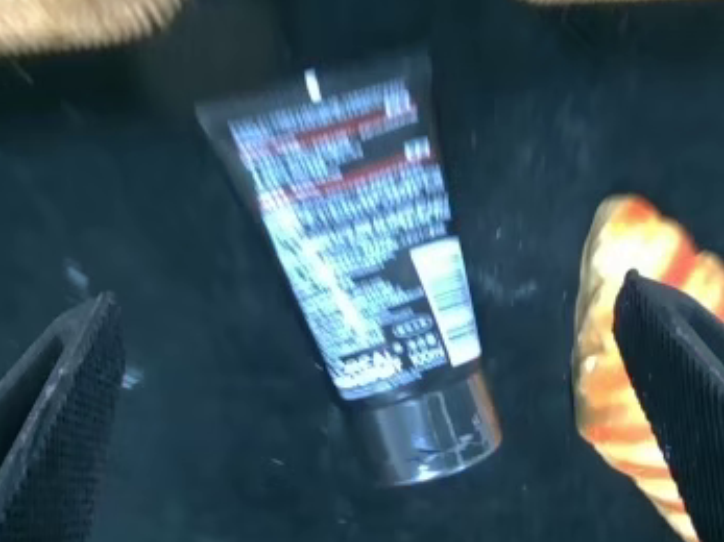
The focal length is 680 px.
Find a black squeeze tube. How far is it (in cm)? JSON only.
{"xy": [359, 269], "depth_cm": 20.3}
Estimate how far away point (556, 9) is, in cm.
23.2
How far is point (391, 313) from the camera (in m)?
0.201
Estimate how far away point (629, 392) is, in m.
0.238
